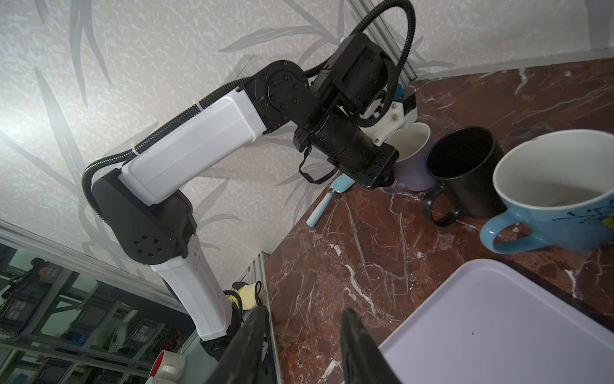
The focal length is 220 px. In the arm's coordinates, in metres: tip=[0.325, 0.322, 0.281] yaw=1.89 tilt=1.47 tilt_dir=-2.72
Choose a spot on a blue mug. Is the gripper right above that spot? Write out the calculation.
Blue mug: pixel (548, 199)
Where the gripper would land: below the picture
Error right in the picture ~ 0.168 m
Error up in the picture ~ 0.150 m
Picture right, in the arm's axes = (cos(yaw), sin(yaw)) = (cos(1.89), sin(1.89)) = (-0.314, 0.949)
Picture up, in the arm's axes = (-sin(yaw), cos(yaw)) = (-0.949, -0.314)
Move = error right * picture right + error up * picture up = 0.168 * (-0.314, 0.949) + 0.150 * (-0.949, -0.314) = (-0.195, 0.112) m
Goal = tip + move = (0.325, 0.322) + (-0.195, 0.112) = (0.130, 0.434) m
Length of the move = sqrt((-0.195)**2 + 0.112**2) = 0.225 m
Lined up (within 0.02 m)? 0.225 >= 0.02, so no
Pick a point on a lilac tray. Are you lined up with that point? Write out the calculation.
Lilac tray: pixel (498, 325)
Where the gripper would land: below the picture
Error right in the picture ~ 0.048 m
Error up in the picture ~ 0.067 m
Picture right, in the arm's axes = (cos(yaw), sin(yaw)) = (cos(1.89), sin(1.89)) = (-0.314, 0.949)
Picture up, in the arm's axes = (-sin(yaw), cos(yaw)) = (-0.949, -0.314)
Move = error right * picture right + error up * picture up = 0.048 * (-0.314, 0.949) + 0.067 * (-0.949, -0.314) = (-0.079, 0.025) m
Goal = tip + move = (0.325, 0.322) + (-0.079, 0.025) = (0.246, 0.347) m
Length of the move = sqrt((-0.079)**2 + 0.025**2) = 0.083 m
Lined up (within 0.02 m)? 0.083 >= 0.02, so no
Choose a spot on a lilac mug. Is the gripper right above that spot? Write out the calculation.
Lilac mug: pixel (412, 159)
Where the gripper would land: below the picture
Error right in the picture ~ 0.087 m
Error up in the picture ~ 0.269 m
Picture right, in the arm's axes = (cos(yaw), sin(yaw)) = (cos(1.89), sin(1.89)) = (-0.314, 0.949)
Picture up, in the arm's axes = (-sin(yaw), cos(yaw)) = (-0.949, -0.314)
Move = error right * picture right + error up * picture up = 0.087 * (-0.314, 0.949) + 0.269 * (-0.949, -0.314) = (-0.283, -0.002) m
Goal = tip + move = (0.325, 0.322) + (-0.283, -0.002) = (0.042, 0.320) m
Length of the move = sqrt((-0.283)**2 + (-0.002)**2) = 0.283 m
Lined up (within 0.02 m)? 0.283 >= 0.02, so no
